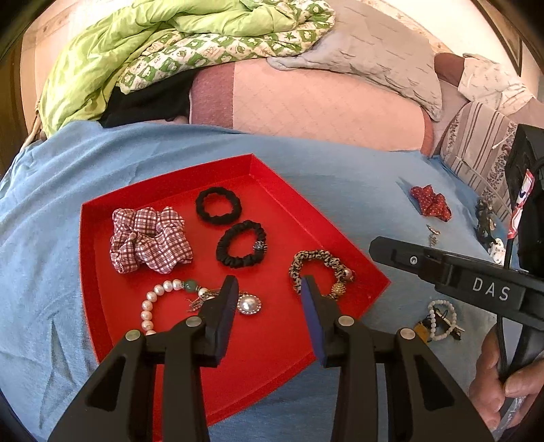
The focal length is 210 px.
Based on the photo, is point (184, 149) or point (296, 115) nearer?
point (184, 149)

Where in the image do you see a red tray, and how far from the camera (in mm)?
(112, 306), 135 mm

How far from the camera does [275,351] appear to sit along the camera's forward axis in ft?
0.465

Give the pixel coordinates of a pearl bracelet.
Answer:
(150, 306)

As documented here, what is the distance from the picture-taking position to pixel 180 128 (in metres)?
0.366

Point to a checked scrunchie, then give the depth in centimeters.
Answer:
(150, 245), 15.4 centimeters

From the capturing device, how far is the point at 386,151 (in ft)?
1.668

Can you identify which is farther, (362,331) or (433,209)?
(433,209)

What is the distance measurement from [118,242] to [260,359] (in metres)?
0.158

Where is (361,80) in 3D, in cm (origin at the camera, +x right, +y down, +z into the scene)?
(25.4, -40.8, 43.5)

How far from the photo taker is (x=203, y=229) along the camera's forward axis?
8.43 inches

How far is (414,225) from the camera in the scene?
0.938ft

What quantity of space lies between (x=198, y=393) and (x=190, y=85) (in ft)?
1.817

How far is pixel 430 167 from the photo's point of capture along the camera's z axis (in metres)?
0.500

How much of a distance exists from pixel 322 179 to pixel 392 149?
40.0 centimetres

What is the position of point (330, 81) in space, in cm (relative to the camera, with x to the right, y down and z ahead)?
(15.0, -36.8, 41.8)

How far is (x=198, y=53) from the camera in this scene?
315 mm

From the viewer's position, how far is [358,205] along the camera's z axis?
29.4 cm

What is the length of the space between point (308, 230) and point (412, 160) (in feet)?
1.688

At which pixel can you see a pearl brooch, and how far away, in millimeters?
(247, 303), 159 millimeters

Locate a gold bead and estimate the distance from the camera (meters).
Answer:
(338, 289), 0.178 meters

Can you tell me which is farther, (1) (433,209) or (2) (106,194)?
(1) (433,209)

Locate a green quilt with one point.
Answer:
(119, 58)
